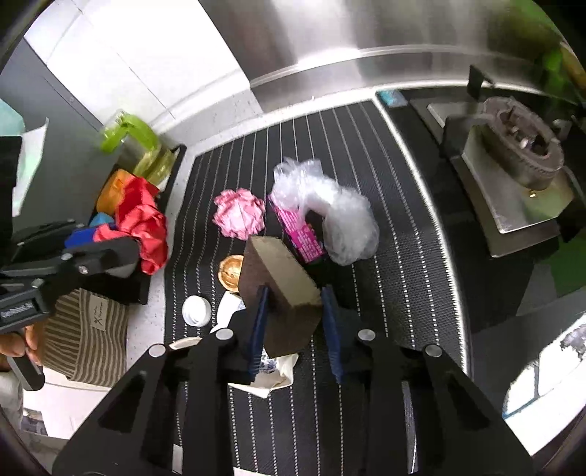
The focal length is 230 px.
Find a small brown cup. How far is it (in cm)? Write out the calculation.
Location: (231, 273)
Endpoints: (227, 290), (232, 255)
Size in pixels = √((232 − 227)² + (290 − 255)²) = 35 px
Real size ≈ 3.3 cm
Depth = focal length × real size / size in pixels = 230 × 3.3 / 35 = 21.7 cm
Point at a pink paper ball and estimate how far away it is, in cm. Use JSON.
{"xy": [240, 214], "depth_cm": 20.4}
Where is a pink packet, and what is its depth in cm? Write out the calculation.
Location: (299, 234)
Endpoints: (288, 236), (307, 224)
Size in pixels = √((307 − 288)² + (236 − 224)²) = 22 px
Real size ≈ 1.8 cm
Depth = focal length × real size / size in pixels = 230 × 1.8 / 22 = 18.8 cm
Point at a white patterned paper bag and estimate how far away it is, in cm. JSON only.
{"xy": [279, 370], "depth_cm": 14.3}
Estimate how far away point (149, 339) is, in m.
0.226
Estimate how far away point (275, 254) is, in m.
0.145
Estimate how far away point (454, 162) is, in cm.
17.5
